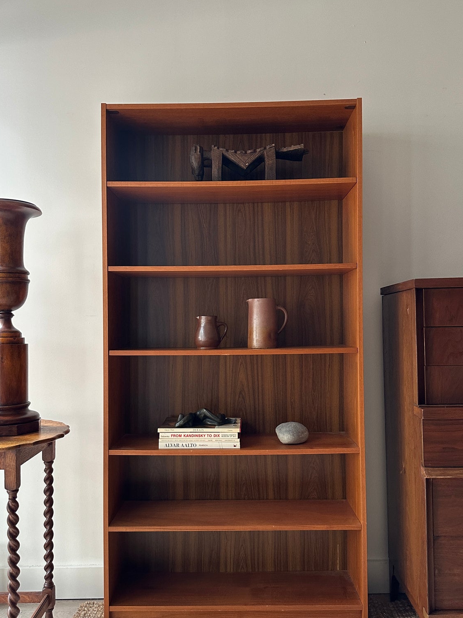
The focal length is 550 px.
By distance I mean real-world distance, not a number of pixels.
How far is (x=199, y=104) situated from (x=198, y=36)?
1.69 ft

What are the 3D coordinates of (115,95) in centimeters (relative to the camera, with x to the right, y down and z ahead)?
(-47, -86, 222)

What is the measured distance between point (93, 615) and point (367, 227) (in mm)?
1829

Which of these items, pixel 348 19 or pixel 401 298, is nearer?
pixel 401 298

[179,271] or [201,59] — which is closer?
[179,271]

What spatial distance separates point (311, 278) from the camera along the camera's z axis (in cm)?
218

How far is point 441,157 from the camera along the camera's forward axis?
2.21m

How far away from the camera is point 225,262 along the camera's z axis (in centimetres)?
220

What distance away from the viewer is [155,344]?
7.19 feet

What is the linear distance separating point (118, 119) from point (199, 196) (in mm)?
403

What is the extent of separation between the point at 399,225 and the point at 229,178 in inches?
28.0

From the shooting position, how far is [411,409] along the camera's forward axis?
1780mm

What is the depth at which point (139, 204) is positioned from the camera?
220 centimetres

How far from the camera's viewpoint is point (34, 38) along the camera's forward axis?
2.24 metres

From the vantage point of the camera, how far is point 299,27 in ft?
7.27

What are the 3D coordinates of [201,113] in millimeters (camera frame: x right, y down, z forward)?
(-107, -690, 1944)

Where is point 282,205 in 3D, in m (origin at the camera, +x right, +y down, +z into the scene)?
(0.20, -0.41, 2.19)

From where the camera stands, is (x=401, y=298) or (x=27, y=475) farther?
(x=27, y=475)

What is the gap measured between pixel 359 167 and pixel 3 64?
58.7 inches

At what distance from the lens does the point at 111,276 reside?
1961 mm

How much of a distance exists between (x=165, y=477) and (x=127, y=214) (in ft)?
3.50
